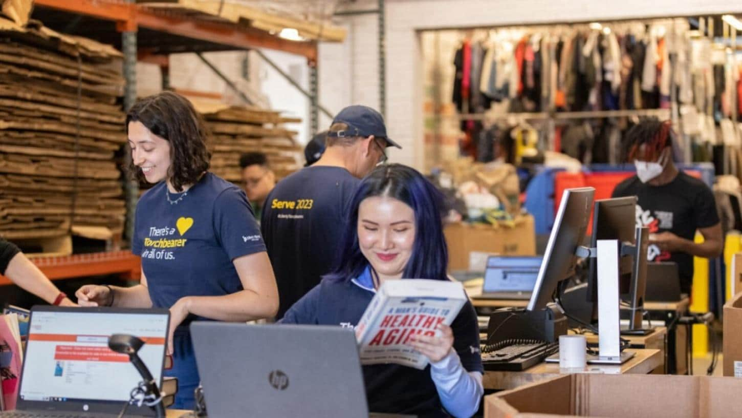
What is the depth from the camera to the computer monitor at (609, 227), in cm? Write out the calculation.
Edges: (605, 199), (595, 301)
Real size parallel to the image plane ≈ 36.2 cm
Size in pixels = √((605 − 595)² + (301 − 199)²) = 102 px
Focal length ≈ 1070 px
Depth = focal length × real size / size in pixels = 1070 × 36.2 / 102 = 379.7 cm
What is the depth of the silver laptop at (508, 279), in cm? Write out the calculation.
Edges: (483, 275), (538, 275)
Real size parallel to the image plane ≈ 29.0 cm
Size in pixels = 538 − 483 = 55 px
Depth = focal length × real size / size in pixels = 1070 × 29.0 / 55 = 564.2 cm
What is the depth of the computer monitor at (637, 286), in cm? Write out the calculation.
Edges: (641, 226), (637, 332)
Real size parallel to the image plane ≈ 39.3 cm
Size in pixels = √((641 − 637)² + (332 − 226)²) = 106 px
Depth = focal length × real size / size in pixels = 1070 × 39.3 / 106 = 396.7 cm
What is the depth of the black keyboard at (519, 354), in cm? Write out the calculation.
Edges: (481, 351), (557, 351)
Real size parallel to the image plane ≈ 24.1 cm
Size in pixels = 557 − 481 = 76 px
Depth = focal length × real size / size in pixels = 1070 × 24.1 / 76 = 339.3 cm
